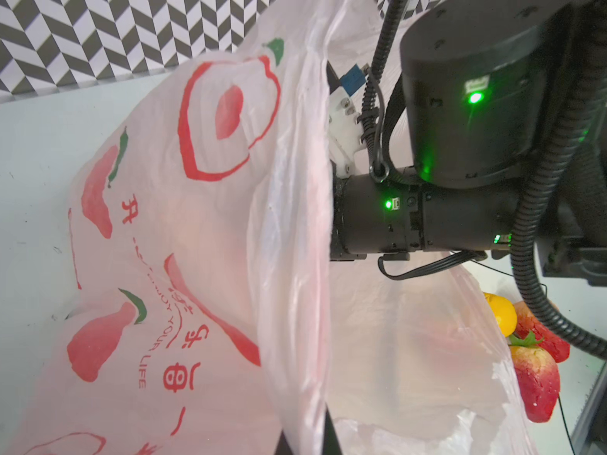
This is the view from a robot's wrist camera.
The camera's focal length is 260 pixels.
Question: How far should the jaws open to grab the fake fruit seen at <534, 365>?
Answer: 1.8 in.

